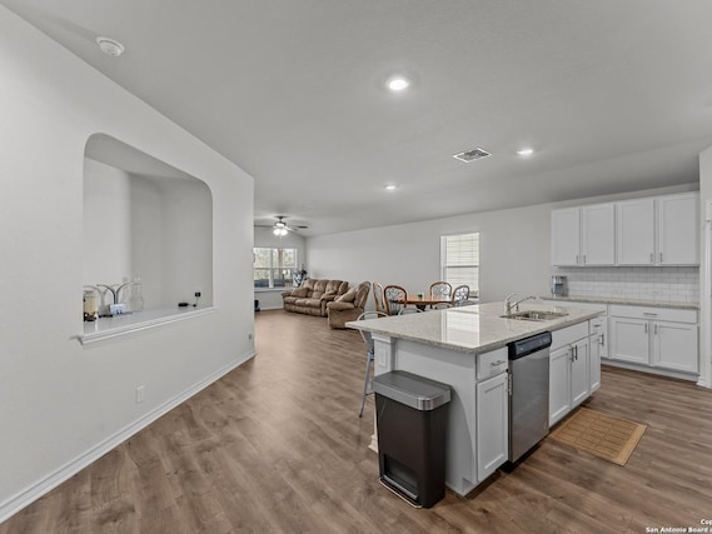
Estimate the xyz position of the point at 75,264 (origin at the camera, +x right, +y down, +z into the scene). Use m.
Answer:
(-1.89, -0.02, 2.30)

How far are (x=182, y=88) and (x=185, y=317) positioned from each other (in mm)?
2085

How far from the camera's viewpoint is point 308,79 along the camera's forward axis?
2516mm

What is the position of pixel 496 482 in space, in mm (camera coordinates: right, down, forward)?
(897, 1380, 2221)

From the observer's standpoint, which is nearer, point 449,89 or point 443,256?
point 449,89

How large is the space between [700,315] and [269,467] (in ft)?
15.9

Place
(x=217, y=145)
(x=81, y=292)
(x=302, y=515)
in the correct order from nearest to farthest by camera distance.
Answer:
(x=302, y=515) < (x=81, y=292) < (x=217, y=145)

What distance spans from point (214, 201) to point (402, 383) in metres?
3.03

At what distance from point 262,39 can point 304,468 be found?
2.78m

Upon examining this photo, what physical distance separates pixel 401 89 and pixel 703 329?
14.0ft

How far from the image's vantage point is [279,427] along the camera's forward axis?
291 cm

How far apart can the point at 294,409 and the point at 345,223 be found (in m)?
6.47

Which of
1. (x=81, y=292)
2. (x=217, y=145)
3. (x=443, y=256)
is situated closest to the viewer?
(x=81, y=292)

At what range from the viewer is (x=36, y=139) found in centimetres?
206

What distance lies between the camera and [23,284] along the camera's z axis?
199 cm

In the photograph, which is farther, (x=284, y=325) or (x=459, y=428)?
(x=284, y=325)

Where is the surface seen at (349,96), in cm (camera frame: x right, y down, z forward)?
(-5, -137, 276)

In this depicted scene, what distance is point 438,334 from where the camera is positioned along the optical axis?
91.5 inches

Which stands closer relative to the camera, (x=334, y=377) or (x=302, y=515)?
(x=302, y=515)

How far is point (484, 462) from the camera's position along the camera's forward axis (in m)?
2.09

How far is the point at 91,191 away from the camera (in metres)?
3.20

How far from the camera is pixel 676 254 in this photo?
4.27 meters

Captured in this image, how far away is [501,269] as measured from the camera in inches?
252
